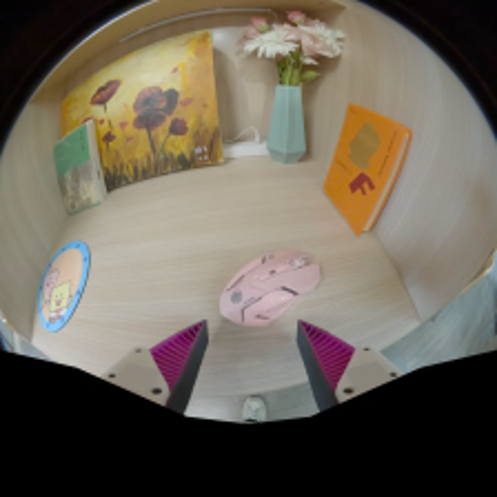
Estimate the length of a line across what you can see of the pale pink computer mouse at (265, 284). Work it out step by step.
True size ≈ 6.2 cm
Edges: (249, 264), (285, 309)
Apparent size = √((285 − 249)² + (309 − 264)²) = 58 px
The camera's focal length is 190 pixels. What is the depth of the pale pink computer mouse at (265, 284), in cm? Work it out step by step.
Distance = focal length × true size / apparent size = 190 × 6.2 / 58 = 20.3 cm
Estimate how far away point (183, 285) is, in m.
0.235
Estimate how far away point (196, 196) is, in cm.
36.1
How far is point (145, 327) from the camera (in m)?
0.196
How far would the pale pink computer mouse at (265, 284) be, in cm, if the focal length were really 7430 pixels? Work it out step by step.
Distance = focal length × true size / apparent size = 7430 × 6.2 / 58 = 794.2 cm
